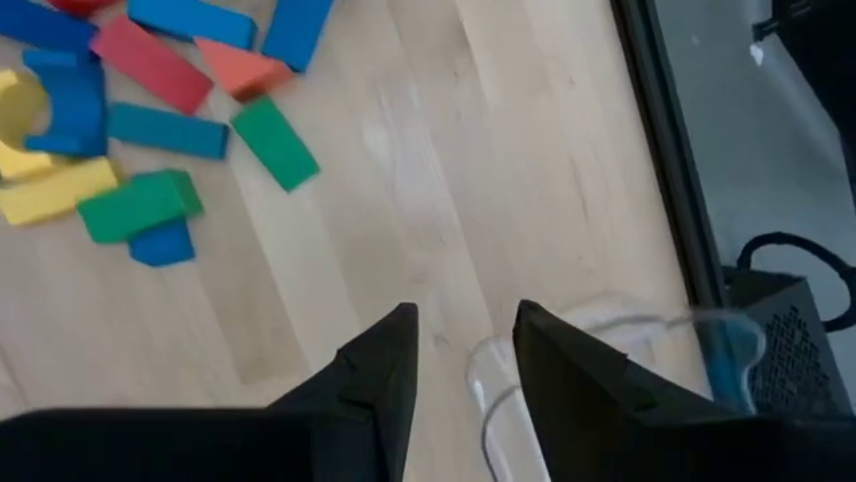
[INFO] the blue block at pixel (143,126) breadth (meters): 0.024
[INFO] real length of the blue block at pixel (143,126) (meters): 0.073
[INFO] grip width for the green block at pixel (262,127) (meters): 0.030
